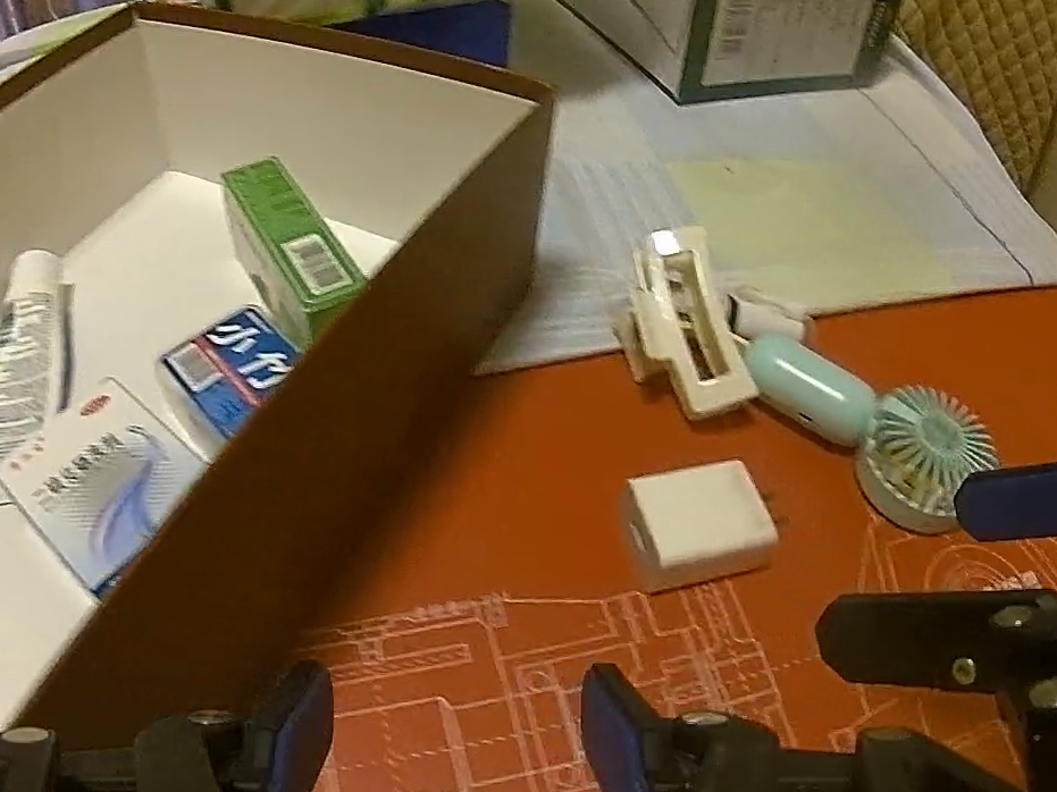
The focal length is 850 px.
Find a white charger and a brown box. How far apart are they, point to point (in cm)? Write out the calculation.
White charger: pixel (698, 523), depth ≈ 31.0 cm
Brown box: pixel (299, 538), depth ≈ 26.9 cm
Difference in the image plane ≈ 14.1 cm
Depth difference = 31.0 - 26.9 = 4.1 cm
Total distance = √(difference in the image plane² + depth difference²) = √(14.1² + 4.1²) = 14.7 cm
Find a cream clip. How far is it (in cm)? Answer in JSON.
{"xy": [690, 334], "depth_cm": 36.8}
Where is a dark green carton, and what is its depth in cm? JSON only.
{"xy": [776, 16], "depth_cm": 49.1}
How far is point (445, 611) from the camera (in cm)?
31.4
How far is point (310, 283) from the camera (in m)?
0.331
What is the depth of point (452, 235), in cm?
28.6
